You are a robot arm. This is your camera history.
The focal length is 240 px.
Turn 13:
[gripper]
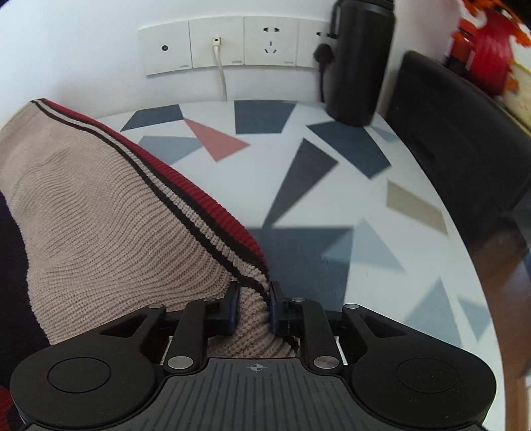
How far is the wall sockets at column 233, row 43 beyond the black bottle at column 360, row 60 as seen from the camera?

How much farther the wall sockets at column 233, row 43 is than the black bottle at column 360, row 60 from the camera: 0.05 m.

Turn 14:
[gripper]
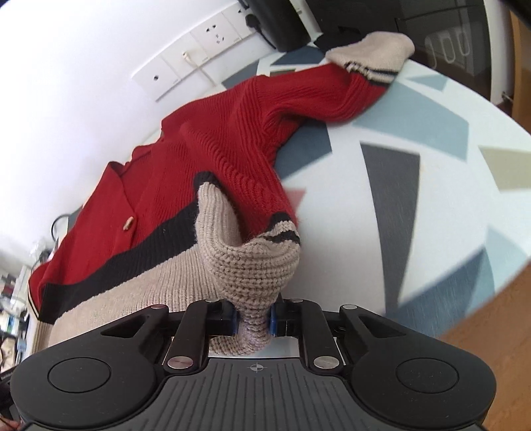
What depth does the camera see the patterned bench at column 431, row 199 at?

The patterned bench at column 431, row 199 is at a depth of 0.15 m.

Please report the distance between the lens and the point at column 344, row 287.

The point at column 344, row 287 has a depth from the camera of 0.16 m.

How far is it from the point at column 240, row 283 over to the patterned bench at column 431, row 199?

The 3D distance between the point at column 240, row 283 and the patterned bench at column 431, row 199 comes to 0.16 m.

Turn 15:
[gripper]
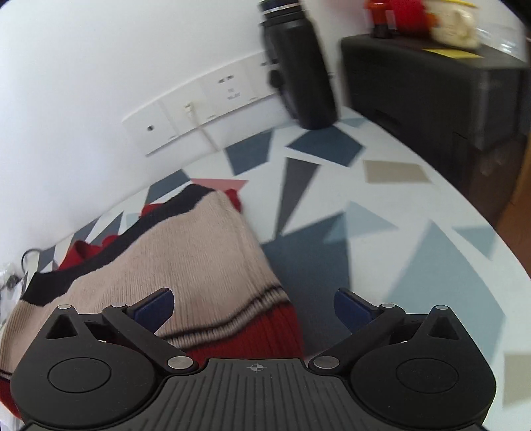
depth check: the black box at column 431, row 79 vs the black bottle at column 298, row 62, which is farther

Depth comparison of the black box at column 431, row 79 and the black bottle at column 298, row 62: the farther is the black bottle.

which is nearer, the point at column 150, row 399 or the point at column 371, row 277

Looking at the point at column 150, row 399 and the point at column 371, row 277, the camera sits closer to the point at column 150, row 399.

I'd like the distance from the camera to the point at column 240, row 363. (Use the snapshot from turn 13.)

Looking through the camera, the point at column 240, row 363 is about 0.06 m away.

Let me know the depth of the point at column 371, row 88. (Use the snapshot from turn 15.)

By my estimate, the point at column 371, row 88 is 0.34 m from the camera.

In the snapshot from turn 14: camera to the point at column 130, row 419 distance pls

The estimated depth of the point at column 130, row 419 from the camera is 0.03 m.

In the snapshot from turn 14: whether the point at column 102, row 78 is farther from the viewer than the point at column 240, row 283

Yes

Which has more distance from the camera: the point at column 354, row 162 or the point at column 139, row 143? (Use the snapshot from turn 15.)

Between the point at column 139, row 143 and the point at column 354, row 162, the greater distance from the camera belongs to the point at column 139, row 143.

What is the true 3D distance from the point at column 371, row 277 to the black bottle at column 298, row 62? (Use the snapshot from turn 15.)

The point at column 371, row 277 and the black bottle at column 298, row 62 are 0.33 m apart.

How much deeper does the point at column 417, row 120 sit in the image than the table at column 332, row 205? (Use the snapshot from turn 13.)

From the camera, the point at column 417, row 120 is more distant than the table at column 332, row 205 by 0.05 m.

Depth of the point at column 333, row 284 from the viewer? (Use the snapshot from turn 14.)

The image puts the point at column 333, row 284 at a depth of 0.17 m.

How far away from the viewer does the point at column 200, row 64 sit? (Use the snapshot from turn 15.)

The image puts the point at column 200, row 64 at a depth of 0.37 m.

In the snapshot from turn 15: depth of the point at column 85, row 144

The range from the camera to the point at column 85, row 144 is 0.41 m.

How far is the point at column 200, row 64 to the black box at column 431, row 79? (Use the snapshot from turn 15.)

In the real scene, the point at column 200, row 64 and the black box at column 431, row 79 are separated by 0.38 m, point to point.

